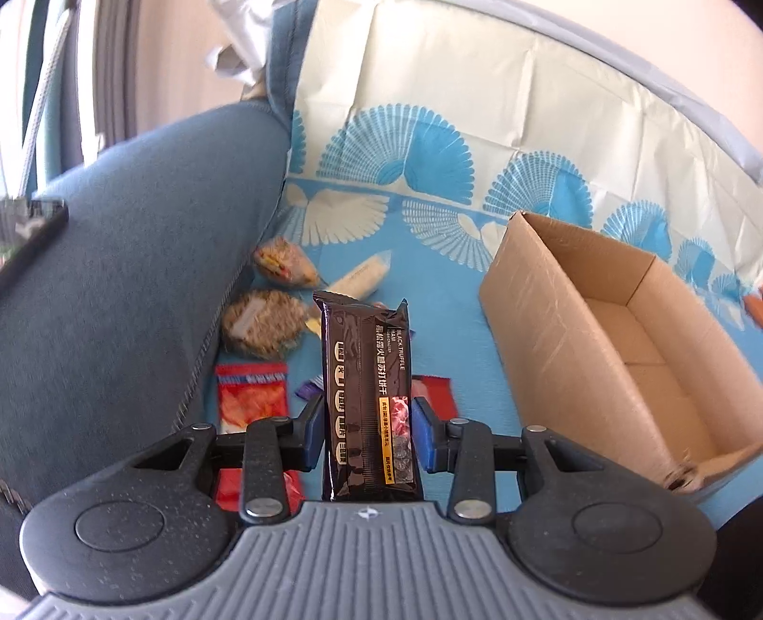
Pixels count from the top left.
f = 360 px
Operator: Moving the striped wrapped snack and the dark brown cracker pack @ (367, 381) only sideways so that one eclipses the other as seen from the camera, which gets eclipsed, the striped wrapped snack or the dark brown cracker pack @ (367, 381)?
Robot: the striped wrapped snack
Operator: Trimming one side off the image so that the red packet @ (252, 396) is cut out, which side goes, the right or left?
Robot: left
